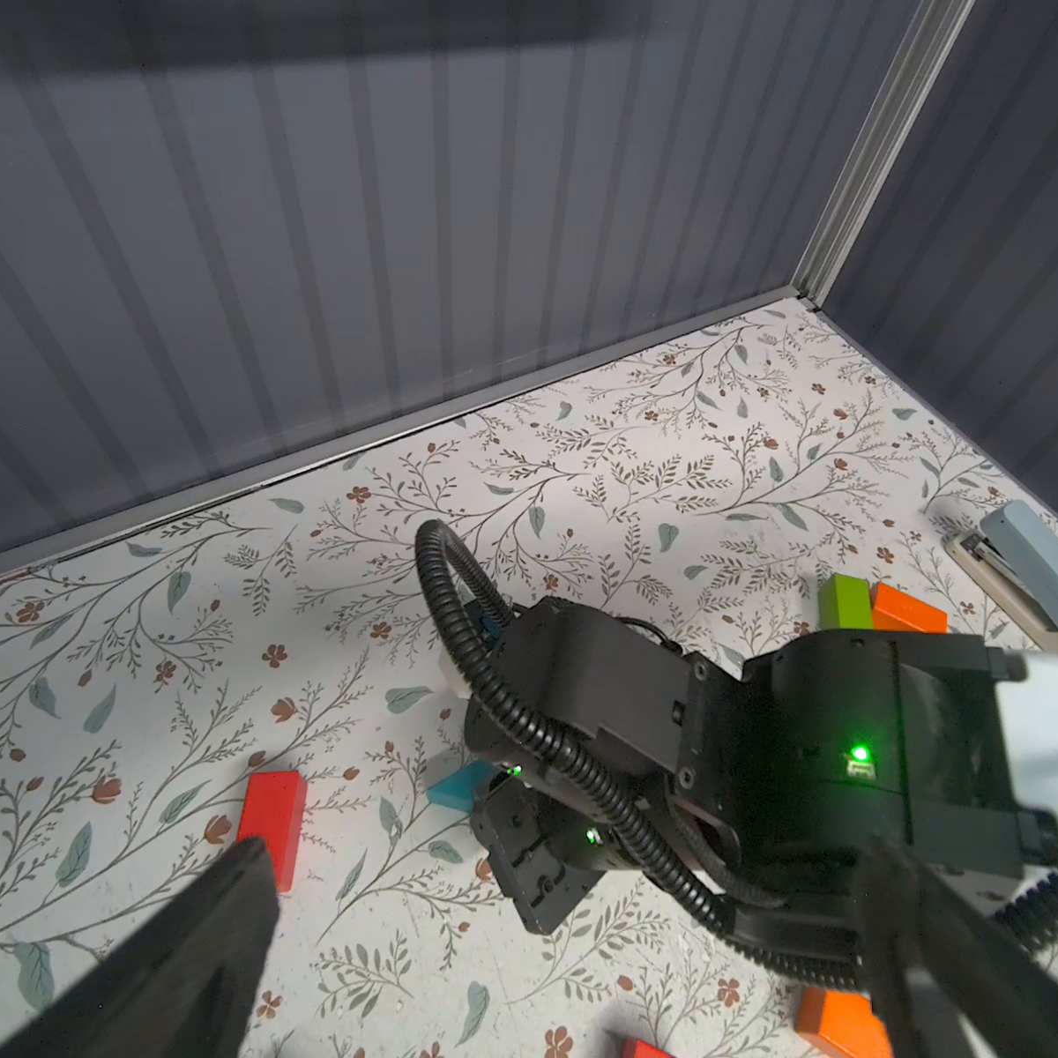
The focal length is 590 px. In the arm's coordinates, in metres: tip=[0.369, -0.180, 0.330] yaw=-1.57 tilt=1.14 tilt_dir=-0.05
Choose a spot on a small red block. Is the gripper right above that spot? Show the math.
Small red block: at (271, 817)
Where the gripper would land: (496, 983)
Offset right in the image ≈ -0.136 m
Offset up in the image ≈ 0.072 m
Image right, in the arm's axes = (cos(yaw), sin(yaw)) = (cos(-1.57), sin(-1.57)) = (0.001, -1.000)
Image up, in the arm's axes = (-sin(yaw), cos(yaw)) = (1.000, 0.001)
Move = offset right × image right + offset up × image up = -0.136 × (0.001, -1.000) + 0.072 × (1.000, 0.001) = (0.072, 0.136) m
Target = tip + move = (0.369, -0.180) + (0.072, 0.136) = (0.441, -0.044) m
Length of the move = √(0.072² + 0.136²) = 0.154 m
Lined up (within 0.02 m)? 0.154 ≥ 0.02, so no
